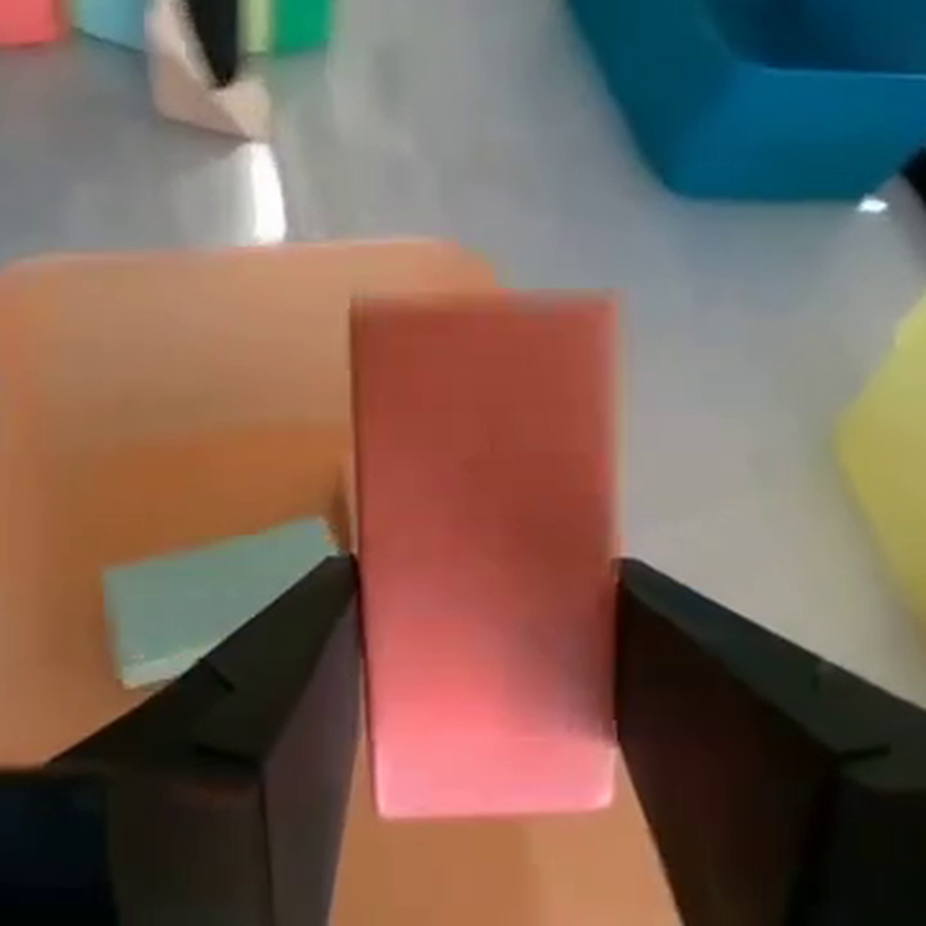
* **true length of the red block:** 5.9 cm.
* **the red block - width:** 2.8 cm.
